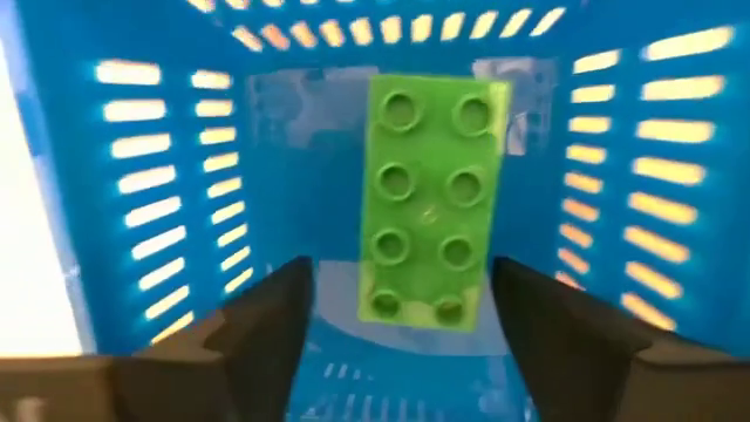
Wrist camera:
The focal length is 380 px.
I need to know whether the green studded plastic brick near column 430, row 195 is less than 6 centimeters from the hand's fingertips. yes
